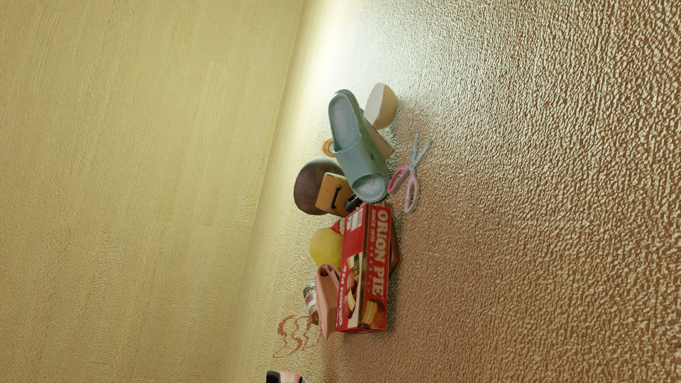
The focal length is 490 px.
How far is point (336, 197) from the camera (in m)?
1.178
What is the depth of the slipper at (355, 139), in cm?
107.7
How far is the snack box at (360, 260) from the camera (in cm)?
94.4
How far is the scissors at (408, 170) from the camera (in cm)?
94.7
